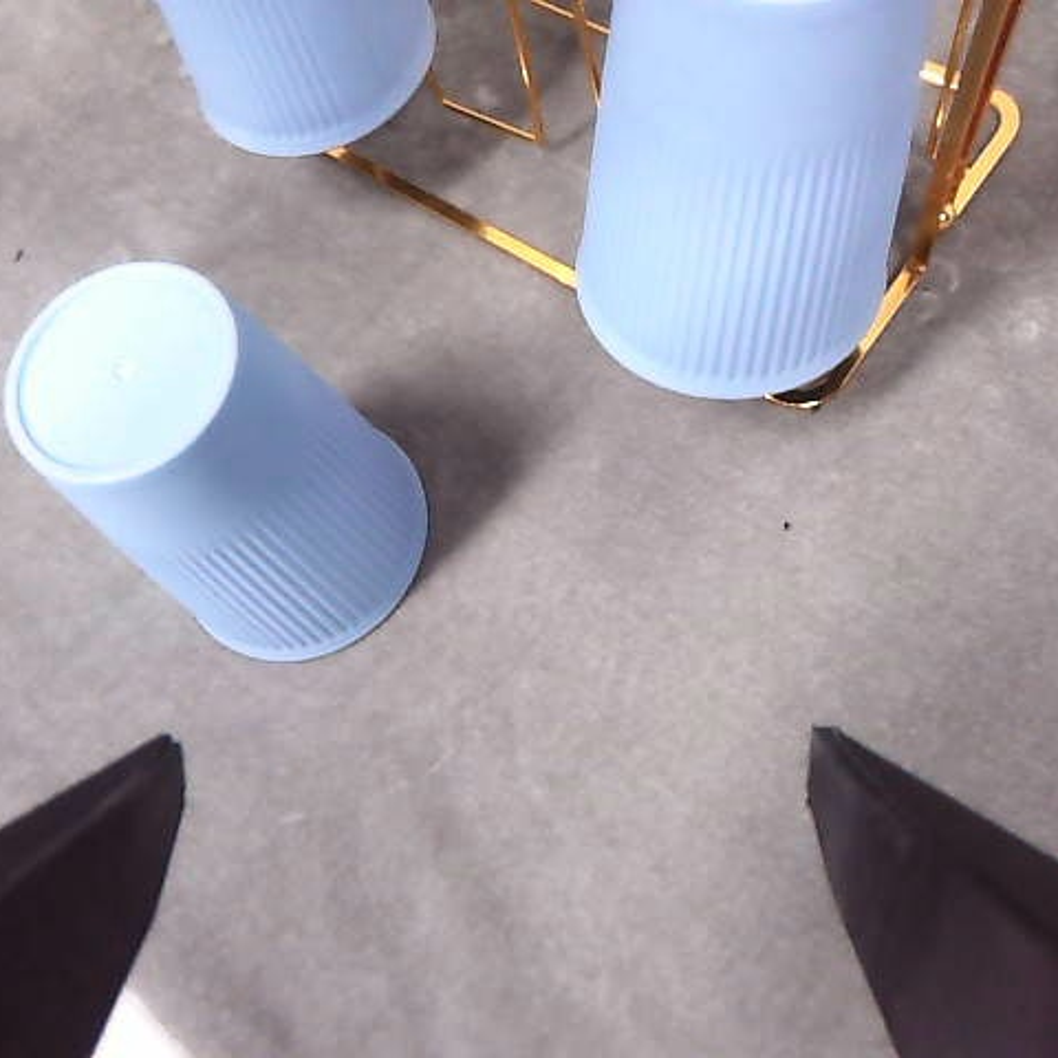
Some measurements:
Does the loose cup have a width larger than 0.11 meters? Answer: No
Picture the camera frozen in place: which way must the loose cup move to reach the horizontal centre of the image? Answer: right
